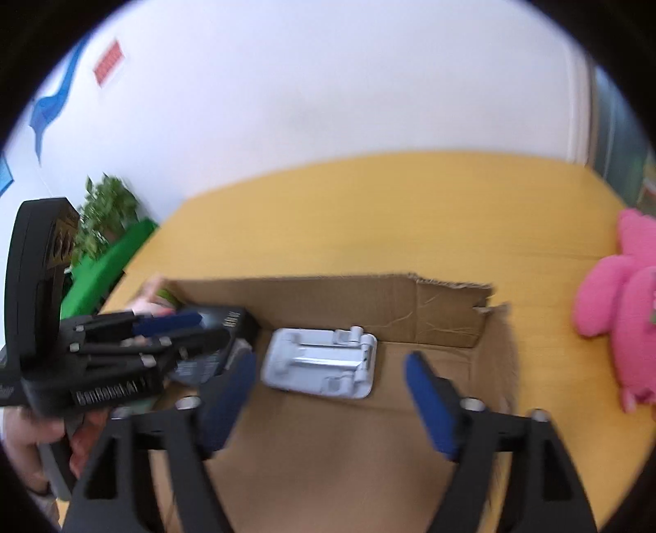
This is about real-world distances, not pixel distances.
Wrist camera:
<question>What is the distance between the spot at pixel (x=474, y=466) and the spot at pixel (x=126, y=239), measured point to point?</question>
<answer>About 1307 mm</answer>
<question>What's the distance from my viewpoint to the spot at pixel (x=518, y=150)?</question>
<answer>About 454 mm</answer>
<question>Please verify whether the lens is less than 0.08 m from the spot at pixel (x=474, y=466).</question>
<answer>Yep</answer>
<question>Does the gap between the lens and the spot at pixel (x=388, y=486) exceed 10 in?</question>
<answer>Nope</answer>
